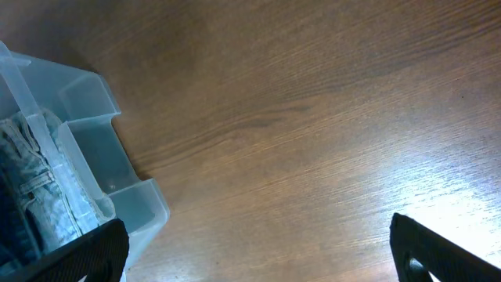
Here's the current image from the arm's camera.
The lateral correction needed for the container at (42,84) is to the left.
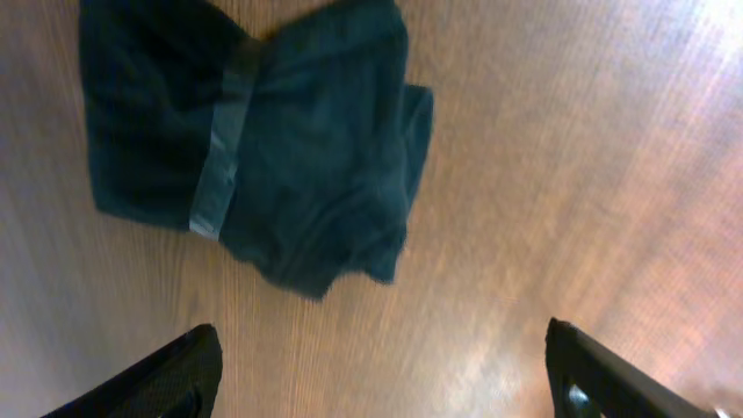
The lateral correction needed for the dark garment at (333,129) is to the left.
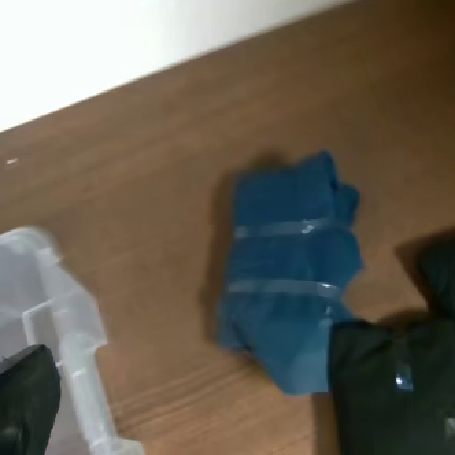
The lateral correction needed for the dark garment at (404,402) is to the right.
